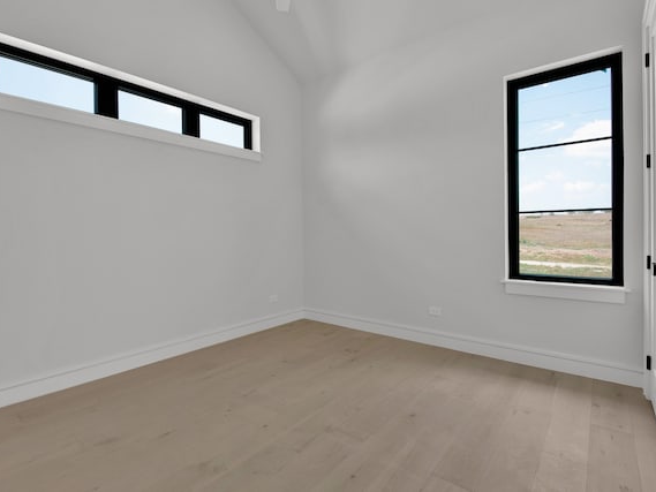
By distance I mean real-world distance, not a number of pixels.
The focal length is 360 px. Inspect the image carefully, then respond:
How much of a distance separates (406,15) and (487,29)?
31.1 inches

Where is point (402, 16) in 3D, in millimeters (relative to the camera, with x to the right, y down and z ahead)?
(745, -2288, 3633)

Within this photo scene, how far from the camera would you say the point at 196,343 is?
3.62 metres

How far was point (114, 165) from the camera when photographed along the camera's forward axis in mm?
3022

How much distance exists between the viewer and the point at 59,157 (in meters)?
2.71

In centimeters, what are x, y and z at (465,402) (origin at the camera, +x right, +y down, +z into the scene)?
(93, 106, 247)

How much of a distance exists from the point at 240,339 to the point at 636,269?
356 centimetres

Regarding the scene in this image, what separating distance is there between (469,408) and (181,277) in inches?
107

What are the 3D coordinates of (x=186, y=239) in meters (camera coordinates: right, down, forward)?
(-1.40, -0.07, 3.56)

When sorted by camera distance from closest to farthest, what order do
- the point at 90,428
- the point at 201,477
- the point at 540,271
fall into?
the point at 201,477 < the point at 90,428 < the point at 540,271

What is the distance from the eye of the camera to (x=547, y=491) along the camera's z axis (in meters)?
1.61

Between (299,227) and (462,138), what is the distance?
2286 millimetres

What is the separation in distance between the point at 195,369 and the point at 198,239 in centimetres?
128

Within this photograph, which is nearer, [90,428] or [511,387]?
[90,428]

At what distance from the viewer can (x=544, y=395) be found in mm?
2557

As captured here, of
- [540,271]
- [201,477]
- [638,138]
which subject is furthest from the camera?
[540,271]

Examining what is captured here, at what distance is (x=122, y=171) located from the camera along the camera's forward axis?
307 centimetres

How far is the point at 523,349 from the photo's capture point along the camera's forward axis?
316 centimetres

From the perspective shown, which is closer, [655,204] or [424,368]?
[655,204]

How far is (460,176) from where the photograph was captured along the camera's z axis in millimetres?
3521

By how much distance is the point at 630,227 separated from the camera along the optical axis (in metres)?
2.68

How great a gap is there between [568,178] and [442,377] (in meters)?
1.95

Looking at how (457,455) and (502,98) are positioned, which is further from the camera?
(502,98)
